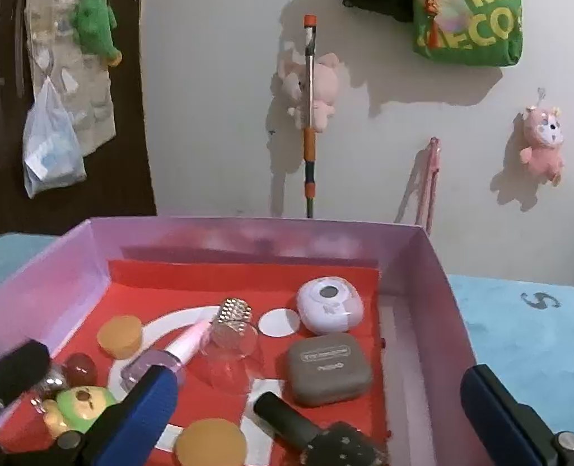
Hey, which is nearer the camera, the spot at (162, 168) or the spot at (102, 250)? -> spot at (102, 250)
What's the camera depth reading for the spot at (107, 213), in millimeters? Number only. -> 1122
So how far away from us is the spot at (93, 73) in this picture, in millimeters? Number only. -> 890
how far the spot at (107, 213) from the spot at (102, 250)
Use millimeters. Number only. -> 934
